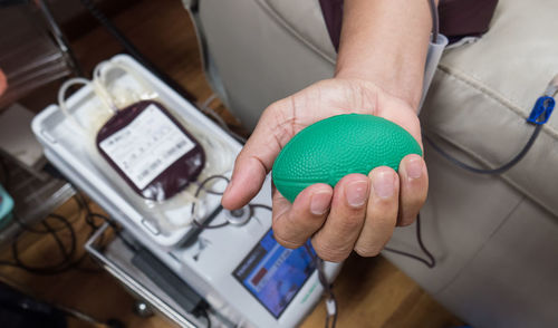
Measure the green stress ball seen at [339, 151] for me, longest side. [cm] 9.4 centimetres
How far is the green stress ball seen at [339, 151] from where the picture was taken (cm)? 37.6 centimetres
